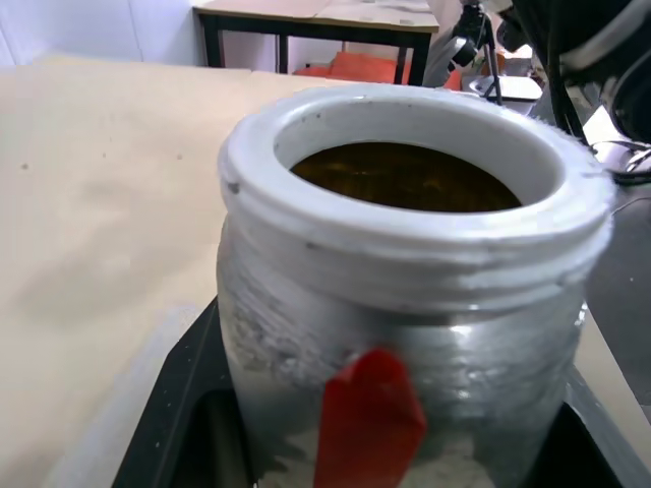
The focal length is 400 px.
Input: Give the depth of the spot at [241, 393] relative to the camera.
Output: 2.4 in.
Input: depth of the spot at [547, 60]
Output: 8.7 in.
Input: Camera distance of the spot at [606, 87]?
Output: 8.7 in.
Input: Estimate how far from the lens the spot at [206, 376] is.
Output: 2.4 in.
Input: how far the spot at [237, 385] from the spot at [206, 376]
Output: 0.2 in.
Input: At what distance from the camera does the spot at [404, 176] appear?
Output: 2.9 in.
